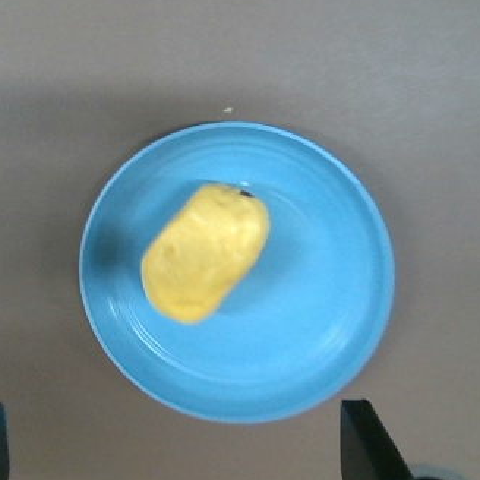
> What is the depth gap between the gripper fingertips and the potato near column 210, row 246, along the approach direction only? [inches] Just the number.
6.9
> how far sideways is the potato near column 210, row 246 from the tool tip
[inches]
right 0.5
